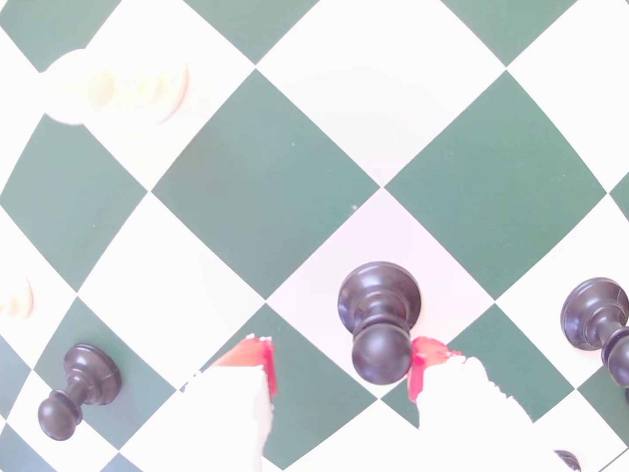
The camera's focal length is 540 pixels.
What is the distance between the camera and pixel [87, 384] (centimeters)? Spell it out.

Thirteen centimetres

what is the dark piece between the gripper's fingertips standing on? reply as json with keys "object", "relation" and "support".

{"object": "dark chess piece", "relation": "on", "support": "white square of the board"}

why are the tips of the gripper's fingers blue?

they aren't blue, the fingertips are a pinkish red.

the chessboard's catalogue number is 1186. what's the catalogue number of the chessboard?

it's 1186

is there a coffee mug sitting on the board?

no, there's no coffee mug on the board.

